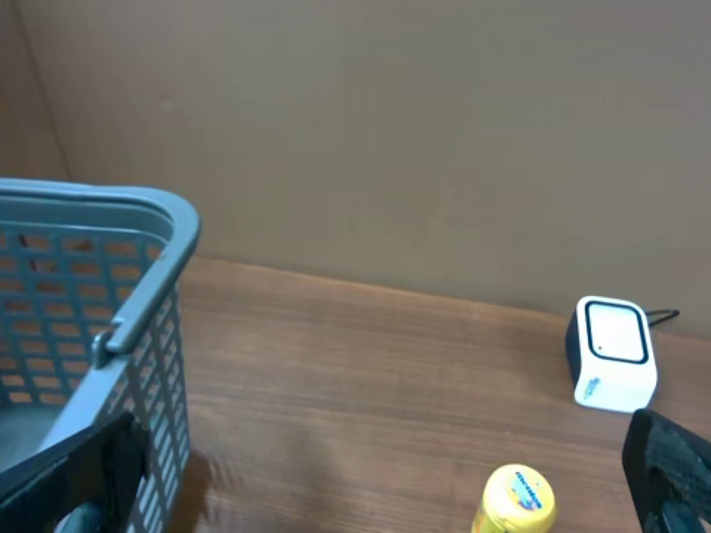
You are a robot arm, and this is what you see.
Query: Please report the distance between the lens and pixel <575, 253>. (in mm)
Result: 665
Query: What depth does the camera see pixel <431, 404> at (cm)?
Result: 57.0
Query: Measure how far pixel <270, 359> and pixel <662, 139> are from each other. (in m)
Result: 0.556
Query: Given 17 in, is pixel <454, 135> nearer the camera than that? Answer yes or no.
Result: no
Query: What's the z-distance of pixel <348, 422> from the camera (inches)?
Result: 21.6
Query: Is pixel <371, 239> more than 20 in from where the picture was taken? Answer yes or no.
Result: yes
